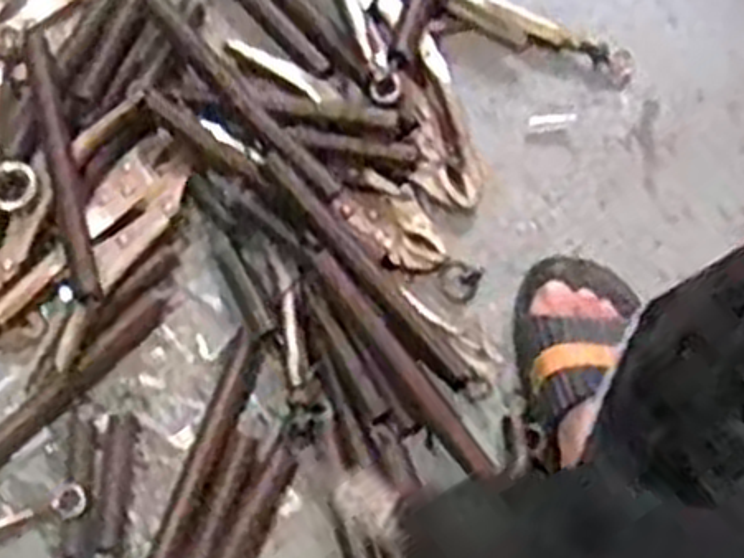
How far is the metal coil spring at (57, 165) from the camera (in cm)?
85.6
